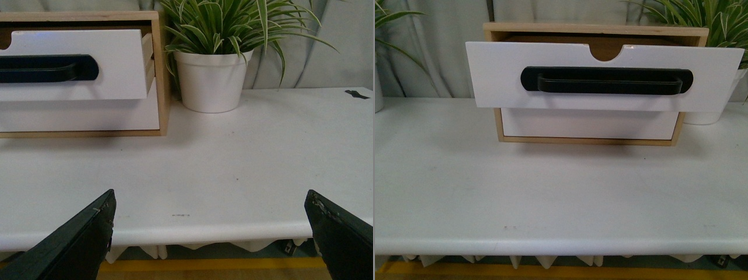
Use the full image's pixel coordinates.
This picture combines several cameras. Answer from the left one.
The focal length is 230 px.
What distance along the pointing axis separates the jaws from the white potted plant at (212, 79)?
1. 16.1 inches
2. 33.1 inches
1.
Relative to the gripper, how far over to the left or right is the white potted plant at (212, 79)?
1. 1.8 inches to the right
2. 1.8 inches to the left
1.
